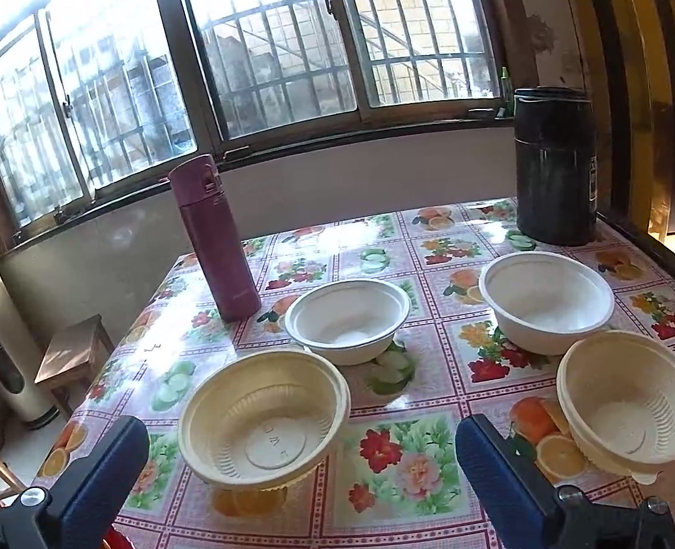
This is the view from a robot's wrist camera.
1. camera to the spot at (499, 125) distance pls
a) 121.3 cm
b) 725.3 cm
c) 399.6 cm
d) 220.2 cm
a) 121.3 cm
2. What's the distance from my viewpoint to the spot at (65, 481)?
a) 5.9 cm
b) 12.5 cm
a) 5.9 cm
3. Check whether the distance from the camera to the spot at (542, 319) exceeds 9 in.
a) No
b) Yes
b) Yes
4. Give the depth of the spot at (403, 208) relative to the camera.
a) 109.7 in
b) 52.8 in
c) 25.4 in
b) 52.8 in
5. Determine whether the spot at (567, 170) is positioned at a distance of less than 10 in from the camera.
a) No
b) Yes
a) No
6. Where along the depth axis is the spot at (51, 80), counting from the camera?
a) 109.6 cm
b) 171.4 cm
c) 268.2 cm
a) 109.6 cm
